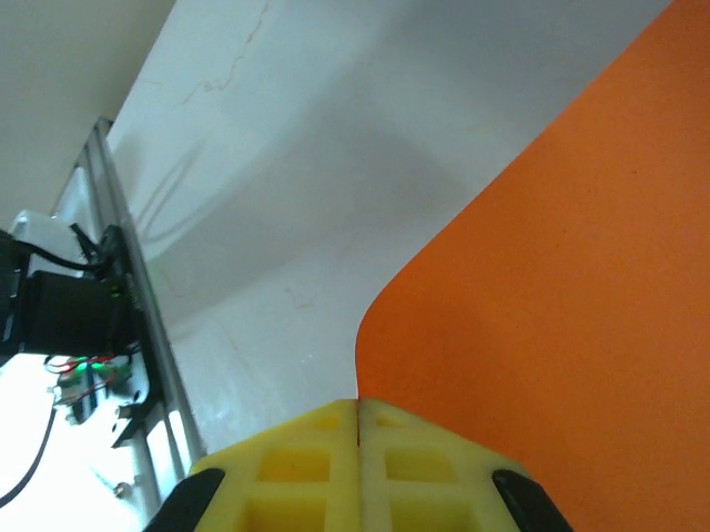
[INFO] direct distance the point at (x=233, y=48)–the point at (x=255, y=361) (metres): 0.254
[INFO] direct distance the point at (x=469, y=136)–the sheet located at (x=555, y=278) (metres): 0.072
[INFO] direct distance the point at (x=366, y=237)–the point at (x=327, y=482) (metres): 0.152
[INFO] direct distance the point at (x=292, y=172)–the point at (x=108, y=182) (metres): 0.316
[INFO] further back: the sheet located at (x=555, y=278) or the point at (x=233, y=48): point at (x=233, y=48)
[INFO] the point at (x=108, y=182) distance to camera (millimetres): 470
